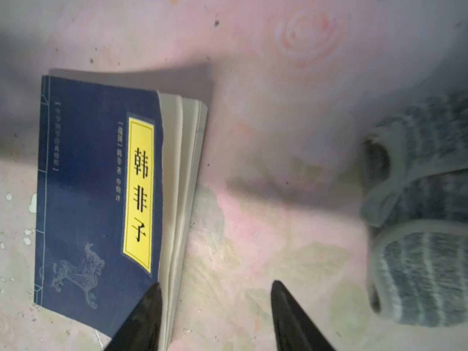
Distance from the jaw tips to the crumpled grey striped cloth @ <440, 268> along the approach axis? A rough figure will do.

2 cm.

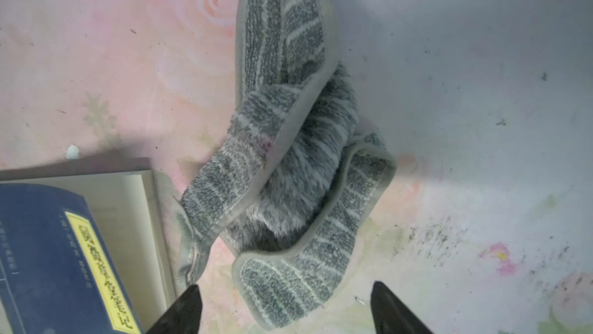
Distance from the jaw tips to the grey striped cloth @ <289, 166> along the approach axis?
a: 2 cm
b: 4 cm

b: 4 cm

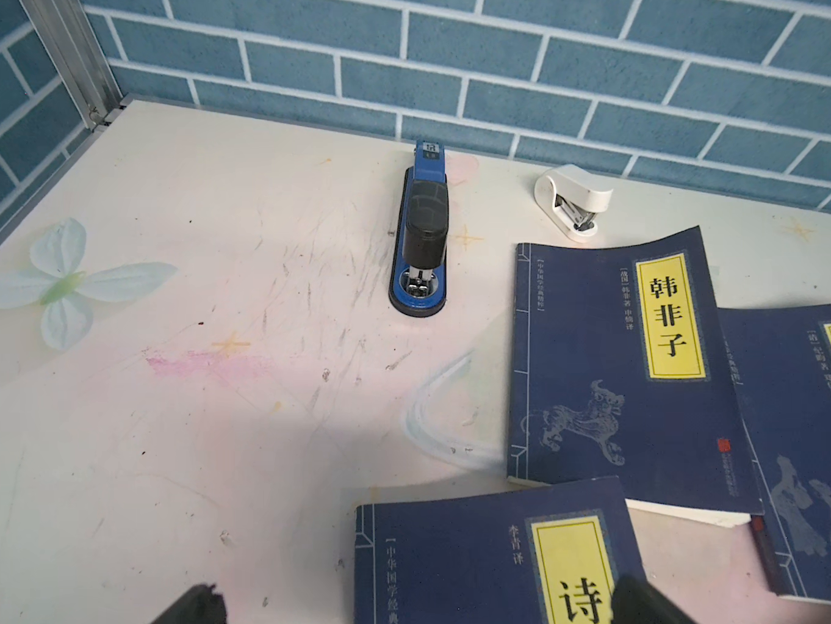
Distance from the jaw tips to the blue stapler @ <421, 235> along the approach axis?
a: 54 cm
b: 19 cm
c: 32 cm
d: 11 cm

b: 19 cm

